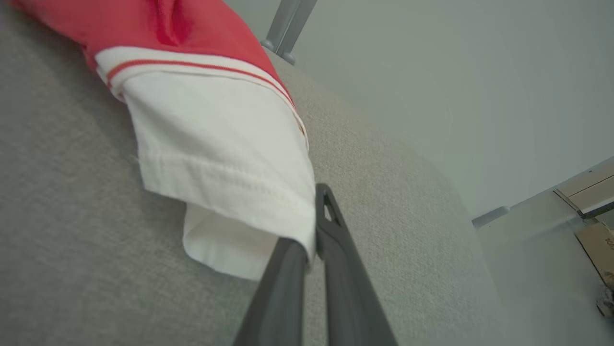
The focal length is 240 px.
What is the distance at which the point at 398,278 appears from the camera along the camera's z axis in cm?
19.9

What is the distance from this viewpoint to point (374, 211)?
0.23 meters

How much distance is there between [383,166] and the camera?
288 millimetres

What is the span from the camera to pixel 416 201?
0.29 metres

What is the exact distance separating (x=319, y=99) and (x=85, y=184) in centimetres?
24.4

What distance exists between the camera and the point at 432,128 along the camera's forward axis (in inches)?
26.82

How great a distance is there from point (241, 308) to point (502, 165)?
2.934ft

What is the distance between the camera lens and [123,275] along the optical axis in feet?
0.36

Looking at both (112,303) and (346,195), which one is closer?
(112,303)

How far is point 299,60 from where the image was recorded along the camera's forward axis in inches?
24.18

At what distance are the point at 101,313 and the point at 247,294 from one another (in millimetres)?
66

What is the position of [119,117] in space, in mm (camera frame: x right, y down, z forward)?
(-117, -35, 145)

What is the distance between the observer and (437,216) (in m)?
0.30

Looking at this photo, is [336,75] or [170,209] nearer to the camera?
[170,209]

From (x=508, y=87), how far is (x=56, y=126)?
79.0cm

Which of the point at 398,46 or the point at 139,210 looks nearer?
the point at 139,210

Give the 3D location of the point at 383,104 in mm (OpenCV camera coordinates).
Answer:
(213, -189, 656)

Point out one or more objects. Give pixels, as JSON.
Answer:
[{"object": "hemmed white cloth", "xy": [216, 139]}]
